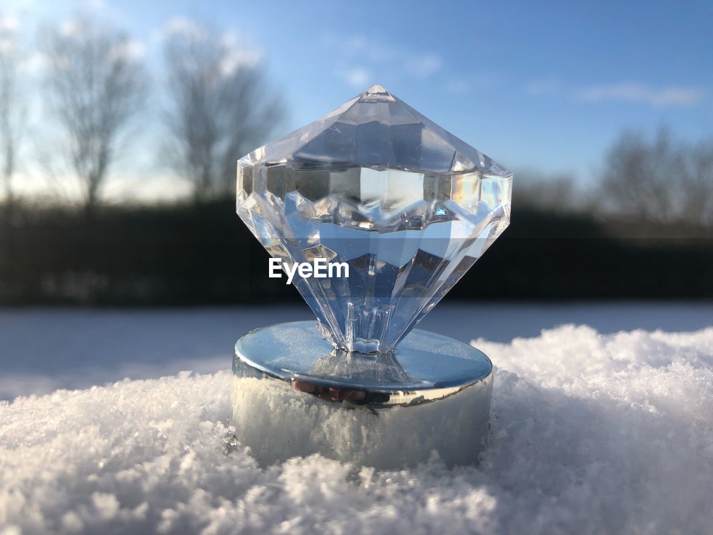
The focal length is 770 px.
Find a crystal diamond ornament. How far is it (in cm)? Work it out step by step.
Pixel: (389, 285)
Edges: (364, 456), (378, 86)
Size in pixels = √((378 − 364)² + (456 − 86)²) = 370 px
Actual size ≈ 5.7 cm
Distance = focal length × actual size / size in pixels = 770 × 5.7 / 370 = 11.9 cm
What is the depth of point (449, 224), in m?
0.116
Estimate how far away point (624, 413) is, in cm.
13.0
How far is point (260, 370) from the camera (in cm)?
12.0
